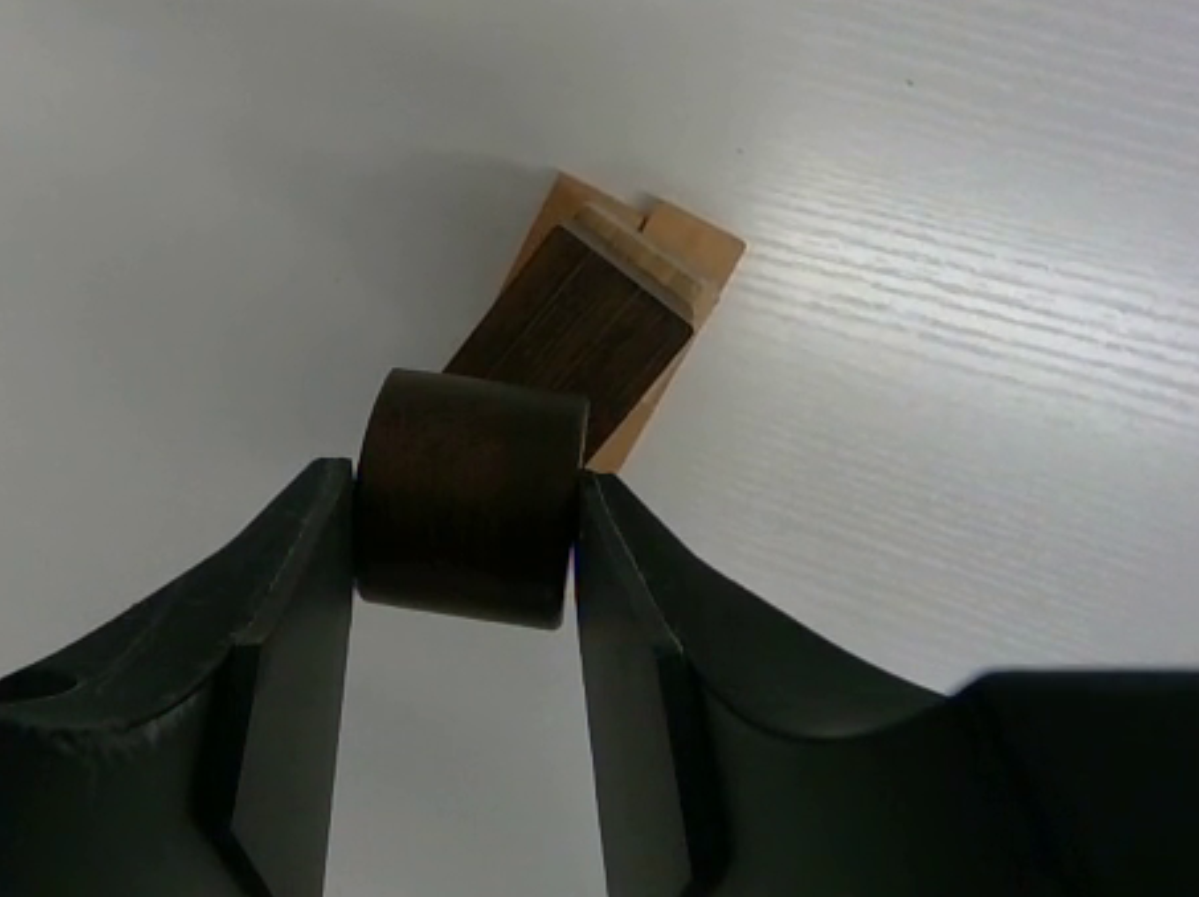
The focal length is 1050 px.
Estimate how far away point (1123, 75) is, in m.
0.245
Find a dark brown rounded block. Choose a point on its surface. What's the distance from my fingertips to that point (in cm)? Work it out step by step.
Where the fingertips would meet: at (457, 489), depth: about 14.9 cm
Dark brown rounded block: at (467, 464), depth: about 14.0 cm
Ahead = object depth - fingertip depth = 14.0 - 14.9 = -0.9 cm
Right of the fingertips: about 0.1 cm
Down from the fingertips: about -0.5 cm
Distance = sqrt(ahead^2 + right^2 + down^2) = sqrt((-0.9)^2 + 0.1^2 + (-0.5)^2) = 1.0 cm
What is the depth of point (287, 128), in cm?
28.6
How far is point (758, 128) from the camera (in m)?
0.263
